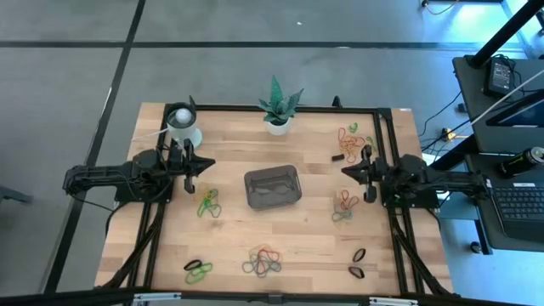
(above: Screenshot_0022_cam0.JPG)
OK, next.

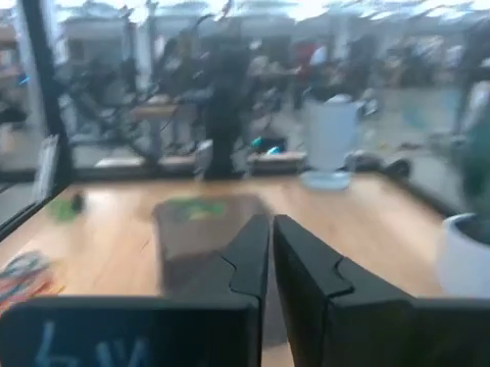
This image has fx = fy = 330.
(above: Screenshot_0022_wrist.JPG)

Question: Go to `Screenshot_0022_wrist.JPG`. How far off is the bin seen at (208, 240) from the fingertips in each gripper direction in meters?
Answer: 0.049 m to the left, 0.174 m down, 0.296 m forward.

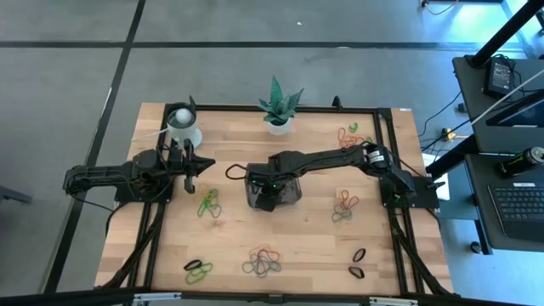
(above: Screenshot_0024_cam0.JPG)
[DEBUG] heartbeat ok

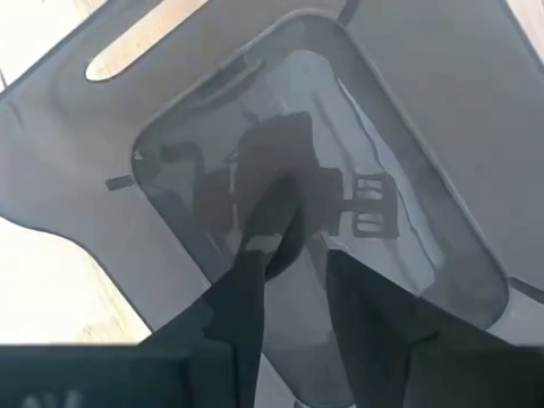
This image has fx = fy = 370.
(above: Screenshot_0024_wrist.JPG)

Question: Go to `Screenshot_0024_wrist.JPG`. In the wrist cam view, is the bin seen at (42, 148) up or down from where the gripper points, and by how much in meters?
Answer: 0.019 m up.

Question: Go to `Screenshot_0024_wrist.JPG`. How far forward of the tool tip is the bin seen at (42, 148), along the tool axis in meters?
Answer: 0.076 m.

